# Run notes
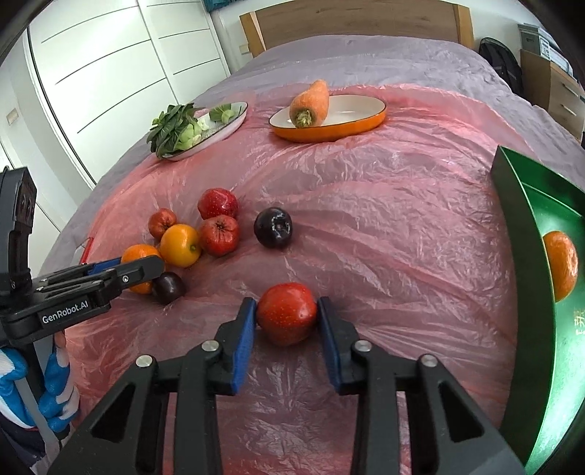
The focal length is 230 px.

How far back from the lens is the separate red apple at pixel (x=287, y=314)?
100 millimeters, roughly.

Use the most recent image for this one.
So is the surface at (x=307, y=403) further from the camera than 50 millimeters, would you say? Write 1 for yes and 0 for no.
1

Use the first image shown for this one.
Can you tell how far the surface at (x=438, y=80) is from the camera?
Approximately 376 millimeters.

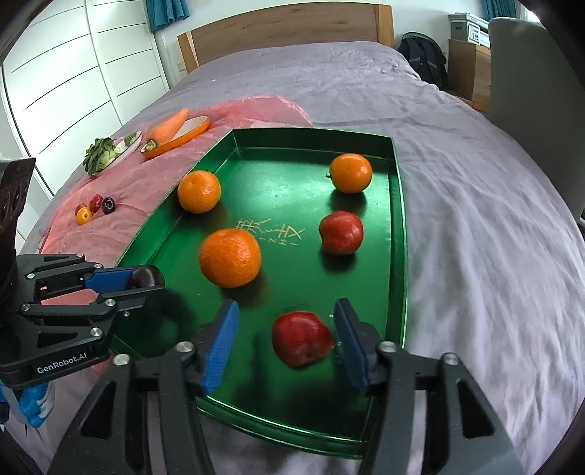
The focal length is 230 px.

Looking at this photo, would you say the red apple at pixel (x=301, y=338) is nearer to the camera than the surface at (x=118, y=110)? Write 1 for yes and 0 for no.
1

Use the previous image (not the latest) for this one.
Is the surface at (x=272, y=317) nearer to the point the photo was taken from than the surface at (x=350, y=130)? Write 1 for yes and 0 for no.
1

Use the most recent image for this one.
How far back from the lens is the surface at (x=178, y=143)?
Looks like 369 millimeters.

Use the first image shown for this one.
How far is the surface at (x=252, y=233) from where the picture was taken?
About 167 millimeters.

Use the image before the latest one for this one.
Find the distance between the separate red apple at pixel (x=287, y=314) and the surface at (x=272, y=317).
7 millimeters

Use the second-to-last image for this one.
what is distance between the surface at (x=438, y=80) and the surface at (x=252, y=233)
My estimate is 654 millimeters.

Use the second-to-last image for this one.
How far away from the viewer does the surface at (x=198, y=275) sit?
Its depth is about 161 millimeters.

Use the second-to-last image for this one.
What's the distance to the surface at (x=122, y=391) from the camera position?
It's roughly 45 millimeters from the lens.

